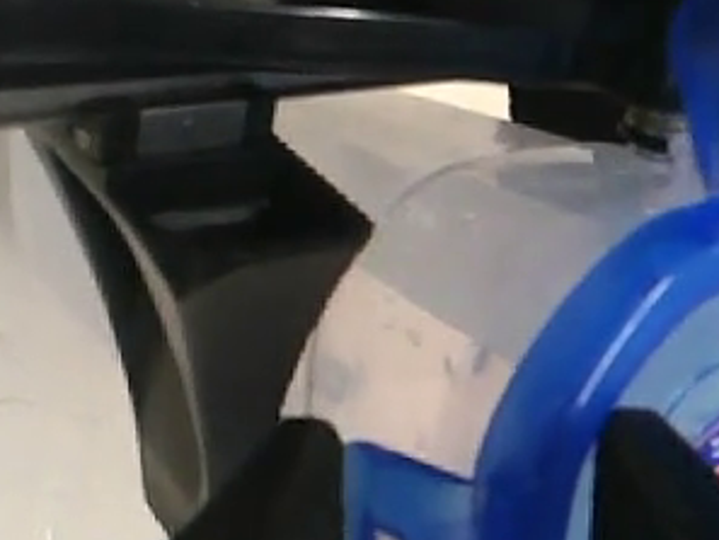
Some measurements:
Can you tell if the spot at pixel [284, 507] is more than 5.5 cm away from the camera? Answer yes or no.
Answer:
Yes.
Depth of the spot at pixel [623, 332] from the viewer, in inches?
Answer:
4.6 in.
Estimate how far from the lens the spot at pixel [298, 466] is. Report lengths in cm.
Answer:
10.3 cm.
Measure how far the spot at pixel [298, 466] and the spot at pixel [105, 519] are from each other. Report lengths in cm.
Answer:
20.2 cm.
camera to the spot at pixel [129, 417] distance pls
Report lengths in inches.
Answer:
11.5 in.
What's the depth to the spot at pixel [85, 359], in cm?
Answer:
28.4 cm.
